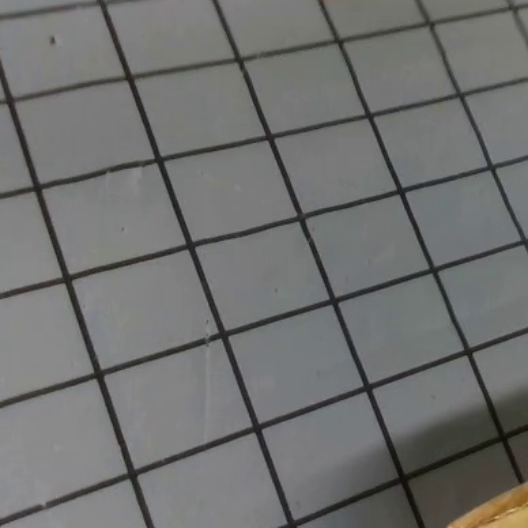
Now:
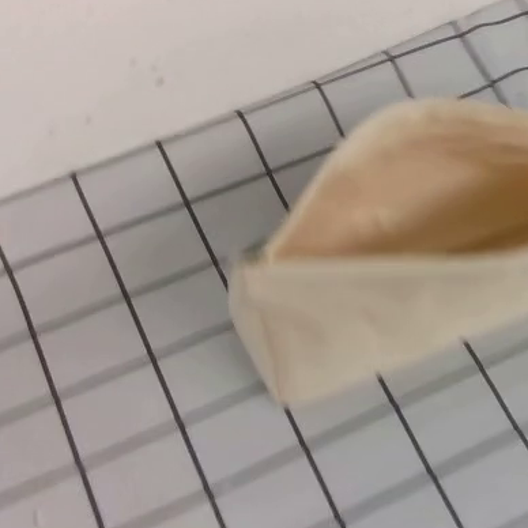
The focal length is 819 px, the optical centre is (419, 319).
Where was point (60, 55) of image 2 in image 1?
out of view
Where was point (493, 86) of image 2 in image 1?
out of view
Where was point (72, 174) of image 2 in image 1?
out of view
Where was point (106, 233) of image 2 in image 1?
out of view
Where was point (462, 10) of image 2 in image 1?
out of view
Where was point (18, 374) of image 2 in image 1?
out of view
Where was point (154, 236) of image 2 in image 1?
out of view
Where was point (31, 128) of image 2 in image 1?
out of view
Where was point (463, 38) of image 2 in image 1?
out of view
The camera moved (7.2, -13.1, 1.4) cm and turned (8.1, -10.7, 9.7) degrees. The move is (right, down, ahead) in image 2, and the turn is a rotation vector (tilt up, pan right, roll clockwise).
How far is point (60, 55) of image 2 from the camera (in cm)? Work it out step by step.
In image 1: out of view, so can't triangulate
Depth by eye ≈ 39.8 cm
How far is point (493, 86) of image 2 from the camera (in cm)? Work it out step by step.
In image 1: out of view, so can't triangulate
Depth by eye ≈ 50.9 cm
